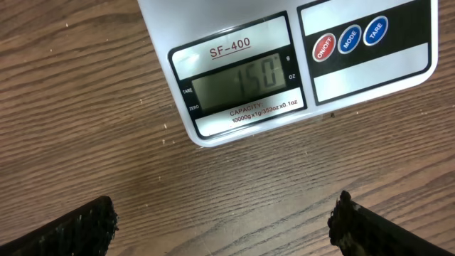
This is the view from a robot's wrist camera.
Prompt: Ignoring left-right and up-down, how far ahead of the fingers along the gripper's pointing direction is the scale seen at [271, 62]? A rough figure will do. Reply in plain English.
Response: Roughly 63 mm.

Prompt: lateral offset of the scale from the gripper fingers? A rough figure will do. Reply in plain English.
Response: 25 mm to the right, more or less.

Prompt: In the hand cam, gripper up or down to aim squarely at the scale? Reply in plain English.
Response: Up.

